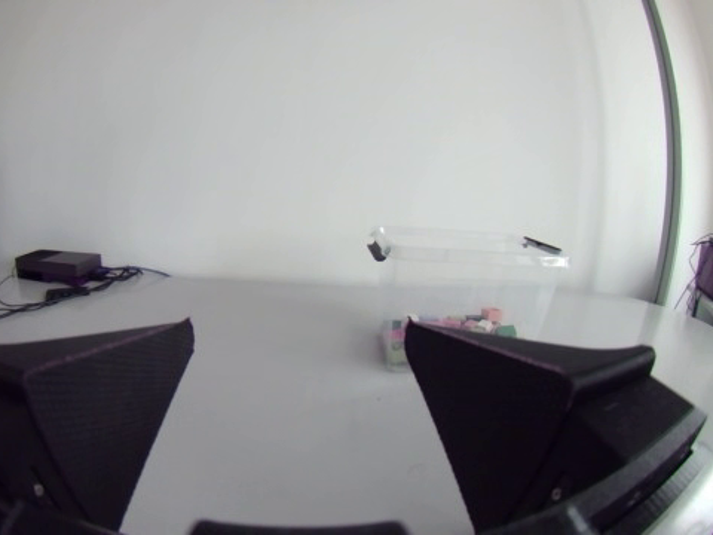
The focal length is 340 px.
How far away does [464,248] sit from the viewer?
1.878ft

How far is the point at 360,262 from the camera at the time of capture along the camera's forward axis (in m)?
0.826

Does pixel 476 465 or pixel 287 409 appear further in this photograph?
pixel 287 409

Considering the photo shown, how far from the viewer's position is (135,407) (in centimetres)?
6.6

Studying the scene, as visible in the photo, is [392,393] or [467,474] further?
[392,393]

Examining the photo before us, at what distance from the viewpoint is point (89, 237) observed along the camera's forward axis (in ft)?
2.291

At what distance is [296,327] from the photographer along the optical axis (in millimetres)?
568

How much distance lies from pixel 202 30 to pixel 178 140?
29.5 centimetres

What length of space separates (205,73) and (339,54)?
32.7 centimetres

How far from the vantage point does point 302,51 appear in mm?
669

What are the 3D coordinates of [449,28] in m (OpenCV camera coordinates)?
(0.274, -0.608, 0.700)

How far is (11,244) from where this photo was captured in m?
0.647

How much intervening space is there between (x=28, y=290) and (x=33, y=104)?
23.09 inches

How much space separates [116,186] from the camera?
2.229 ft

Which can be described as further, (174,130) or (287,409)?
(174,130)

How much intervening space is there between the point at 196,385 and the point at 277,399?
102mm

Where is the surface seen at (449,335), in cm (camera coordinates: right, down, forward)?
(2.6, 1.9, 9.0)
